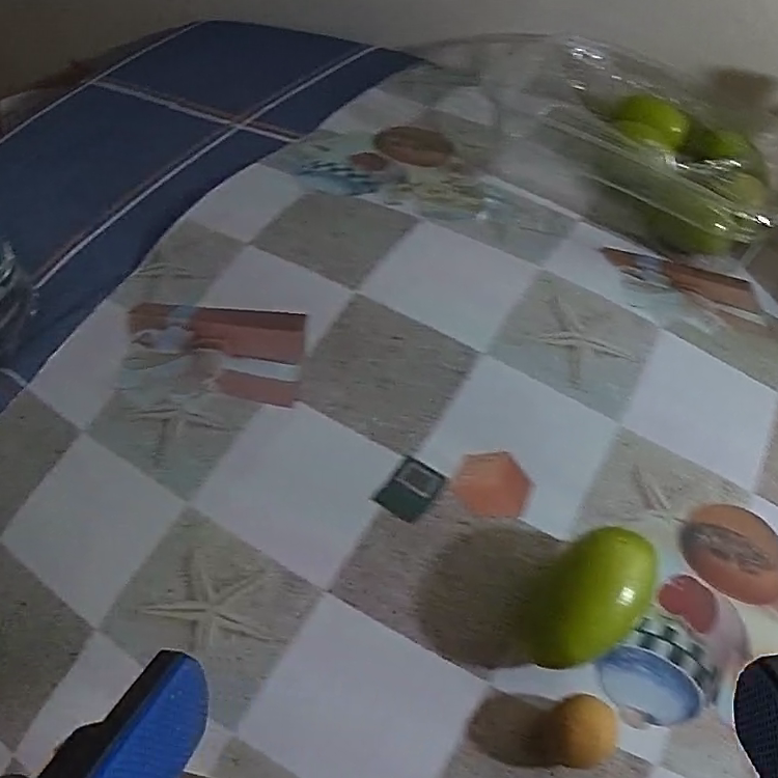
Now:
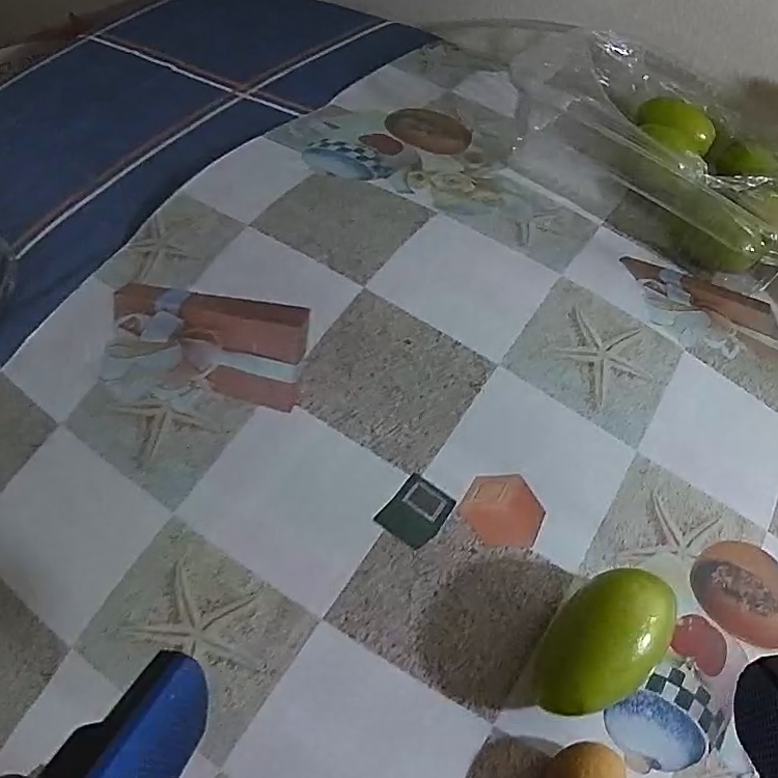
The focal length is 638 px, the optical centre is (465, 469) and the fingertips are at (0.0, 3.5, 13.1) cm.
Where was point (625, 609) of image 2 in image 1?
[607, 565]
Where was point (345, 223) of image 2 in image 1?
[337, 235]
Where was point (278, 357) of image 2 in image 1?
[280, 359]
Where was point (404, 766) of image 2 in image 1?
[404, 725]
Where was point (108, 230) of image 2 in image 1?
[119, 257]
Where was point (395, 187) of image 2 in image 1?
[382, 199]
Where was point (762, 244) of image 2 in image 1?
[734, 223]
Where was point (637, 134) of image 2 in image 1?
[608, 132]
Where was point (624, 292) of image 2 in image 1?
[603, 279]
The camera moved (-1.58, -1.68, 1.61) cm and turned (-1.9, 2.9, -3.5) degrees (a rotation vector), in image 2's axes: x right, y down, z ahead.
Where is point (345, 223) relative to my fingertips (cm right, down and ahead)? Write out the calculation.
Same point in image 1: (337, 235)
Lens distortion: noticeable, but triangulation still works here
Without the rotation = (337, 235) rotated by (1.9, -2.9, 3.5) degrees = (317, 199)
Disparity in x = 317 - 345 = -28 px
Pixels from centre = 317 - 465 = -148 px
Depth = (focal length * move right - pixels from centre * move ahead) / disparity = (638 * (-1.58) - (-148) * 1.61) / (-28) = (-1008.04 - (-238.28)) / (-28) = -769.76 / (-28) = 27.5 cm
Right of the camera ~ -5.5 cm
Down from the camera ~ -11.4 cm
Offset = (right, down, depth) - fingertips = (-5.5, -11.4, 27.5) - (0.0, 3.5, 13.1) = (-5.5, -14.9, 14.4) cm
Between the fingers? no
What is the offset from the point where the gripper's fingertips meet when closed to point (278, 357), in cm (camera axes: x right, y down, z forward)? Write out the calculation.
Same point in image 1: (280, 359)
Lens distortion: small
Without the rotation = (280, 359) rotated by (1.9, -2.9, 3.5) degrees = (251, 323)
Disparity in y = 323 - 357 = -34 px
Pixels from centre = 323 - 469 = -146 px
Depth = (focal length * move down - pixels from centre * move ahead) / disparity = (638 * (-1.68) - (-146) * 1.61) / (-34) = (-1071.84 - (-235.06)) / (-34) = -836.78 / (-34) = 24.6 cm
Right of the camera ~ -7.5 cm
Down from the camera ~ -4.5 cm
Offset = (right, down, depth) - fingertips = (-7.5, -4.5, 24.6) - (0.0, 3.5, 13.1) = (-7.5, -8.0, 11.5) cm
Between the fingers? no
